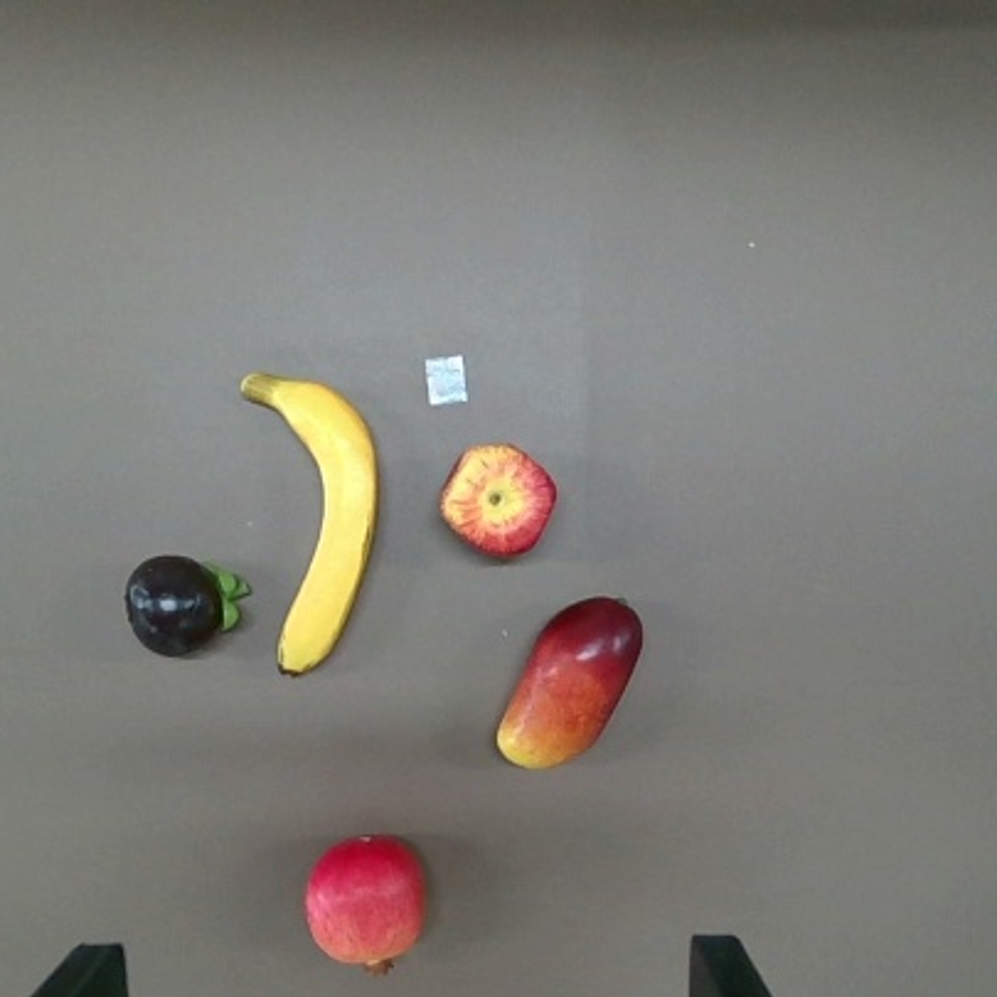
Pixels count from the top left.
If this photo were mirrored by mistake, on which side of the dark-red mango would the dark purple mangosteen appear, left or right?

Right.

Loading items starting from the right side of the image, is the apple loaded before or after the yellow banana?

Before.

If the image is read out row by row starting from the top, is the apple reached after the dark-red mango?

No.

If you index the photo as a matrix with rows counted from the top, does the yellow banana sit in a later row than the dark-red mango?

No.

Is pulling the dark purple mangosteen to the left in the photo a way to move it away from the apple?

Yes.

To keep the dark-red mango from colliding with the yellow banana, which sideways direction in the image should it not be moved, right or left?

Left.

